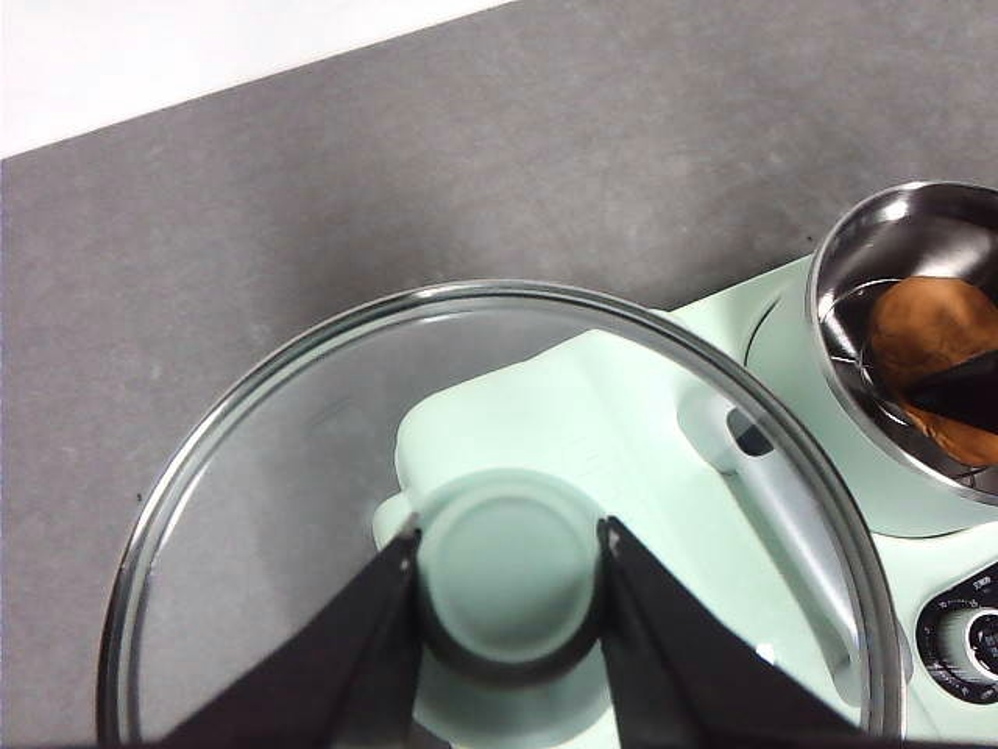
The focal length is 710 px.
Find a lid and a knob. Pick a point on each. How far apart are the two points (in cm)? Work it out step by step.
Lid: at (510, 414), depth ≈ 34.5 cm
Knob: at (969, 631), depth ≈ 32.5 cm
Offset across the image ≈ 23.2 cm
Depth offset = 34.5 - 32.5 = 2.0 cm
Straight-line distance = sqrt(offset across the image^2 + depth offset^2) = sqrt(23.2^2 + 2.0^2) = 23.3 cm
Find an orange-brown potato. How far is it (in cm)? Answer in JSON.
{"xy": [930, 323], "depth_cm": 35.5}
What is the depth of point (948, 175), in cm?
52.1
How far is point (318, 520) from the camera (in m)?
0.40
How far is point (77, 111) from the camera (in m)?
0.49
